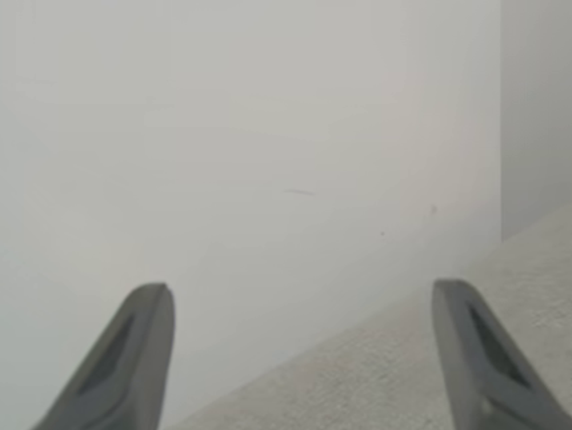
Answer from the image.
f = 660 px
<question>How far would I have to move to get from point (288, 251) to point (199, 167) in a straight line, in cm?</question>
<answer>9.7</answer>
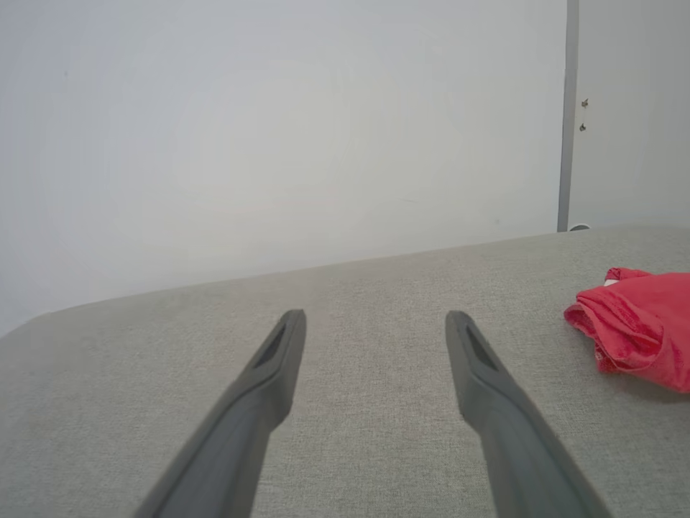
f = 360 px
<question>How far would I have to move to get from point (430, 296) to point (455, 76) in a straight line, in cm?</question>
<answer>35.4</answer>
